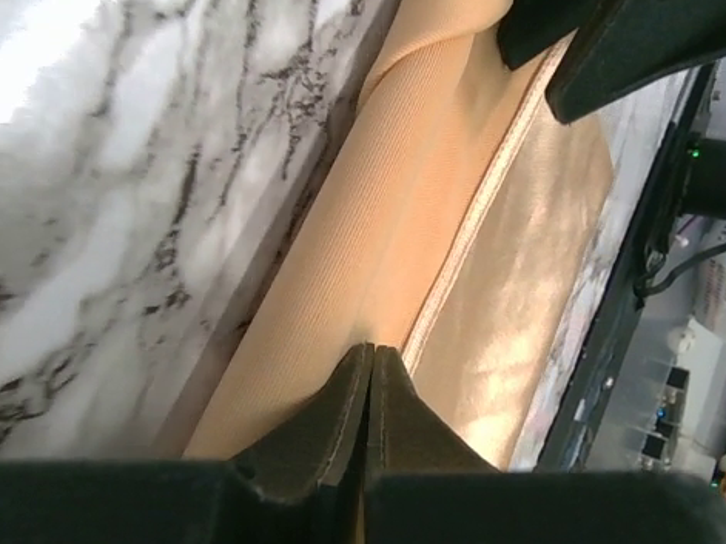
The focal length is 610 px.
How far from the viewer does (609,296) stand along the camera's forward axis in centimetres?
40.3

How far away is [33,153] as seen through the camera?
0.265 ft

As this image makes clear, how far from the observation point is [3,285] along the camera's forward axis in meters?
0.082

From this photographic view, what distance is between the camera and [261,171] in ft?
0.374

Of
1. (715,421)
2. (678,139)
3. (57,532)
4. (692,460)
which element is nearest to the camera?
(57,532)

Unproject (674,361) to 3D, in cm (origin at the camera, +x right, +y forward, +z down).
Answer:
(46.3, 86.5, 13.3)

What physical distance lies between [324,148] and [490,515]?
4.11 inches

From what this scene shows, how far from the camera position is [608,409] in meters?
0.500

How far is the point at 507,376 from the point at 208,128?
0.576 feet

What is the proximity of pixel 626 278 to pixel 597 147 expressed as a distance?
0.615 feet

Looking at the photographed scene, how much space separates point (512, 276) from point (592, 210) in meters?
0.094

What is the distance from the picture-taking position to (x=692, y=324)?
90.0 centimetres

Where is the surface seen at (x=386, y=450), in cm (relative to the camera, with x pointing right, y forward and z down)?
(0.3, 8.2, 2.5)

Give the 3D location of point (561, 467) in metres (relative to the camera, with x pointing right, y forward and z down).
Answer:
(0.138, 0.408, 0.136)

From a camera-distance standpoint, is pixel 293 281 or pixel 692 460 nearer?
pixel 293 281

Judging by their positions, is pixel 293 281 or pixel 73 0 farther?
pixel 293 281

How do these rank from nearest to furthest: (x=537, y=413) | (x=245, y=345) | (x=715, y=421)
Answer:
(x=245, y=345) → (x=537, y=413) → (x=715, y=421)

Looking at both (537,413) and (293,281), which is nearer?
(293,281)

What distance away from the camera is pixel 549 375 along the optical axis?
32.3 centimetres

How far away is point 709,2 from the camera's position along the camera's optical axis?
139 mm

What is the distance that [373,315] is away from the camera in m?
0.143

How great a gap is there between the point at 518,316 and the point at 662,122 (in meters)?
0.249

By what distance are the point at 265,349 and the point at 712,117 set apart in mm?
627
